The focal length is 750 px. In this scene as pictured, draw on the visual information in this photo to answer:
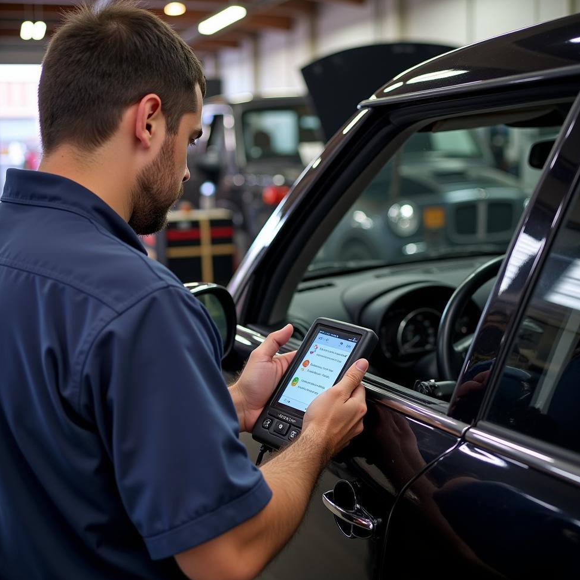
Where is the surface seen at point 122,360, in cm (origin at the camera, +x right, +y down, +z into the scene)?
(-21, 9, 94)

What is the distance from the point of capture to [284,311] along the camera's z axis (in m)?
2.02

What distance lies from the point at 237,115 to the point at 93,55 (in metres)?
7.25

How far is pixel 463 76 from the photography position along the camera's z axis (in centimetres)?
133

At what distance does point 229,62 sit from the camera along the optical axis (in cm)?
2297

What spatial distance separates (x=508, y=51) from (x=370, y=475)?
76cm

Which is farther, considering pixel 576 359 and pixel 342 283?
pixel 342 283

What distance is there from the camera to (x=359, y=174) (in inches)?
69.6

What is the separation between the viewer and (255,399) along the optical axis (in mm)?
1528

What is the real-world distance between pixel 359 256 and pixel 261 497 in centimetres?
568

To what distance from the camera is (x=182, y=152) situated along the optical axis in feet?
3.98

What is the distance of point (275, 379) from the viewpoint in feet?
5.01

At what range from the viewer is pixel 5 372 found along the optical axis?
1.02 meters

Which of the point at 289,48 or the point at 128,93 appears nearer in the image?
the point at 128,93

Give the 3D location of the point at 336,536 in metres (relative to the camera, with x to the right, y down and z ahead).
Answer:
(0.08, 0.45, 1.35)

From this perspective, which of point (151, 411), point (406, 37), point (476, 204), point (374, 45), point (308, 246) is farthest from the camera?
point (406, 37)

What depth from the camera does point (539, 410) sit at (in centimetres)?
112

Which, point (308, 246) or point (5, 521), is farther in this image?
point (308, 246)

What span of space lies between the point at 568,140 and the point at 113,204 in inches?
27.3

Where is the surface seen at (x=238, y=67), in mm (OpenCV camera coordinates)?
(-1517, -6605, 22171)

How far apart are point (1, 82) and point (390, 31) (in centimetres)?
1389

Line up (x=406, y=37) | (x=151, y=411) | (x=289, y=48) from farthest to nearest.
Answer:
(x=289, y=48) → (x=406, y=37) → (x=151, y=411)

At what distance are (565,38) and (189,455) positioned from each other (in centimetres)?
85
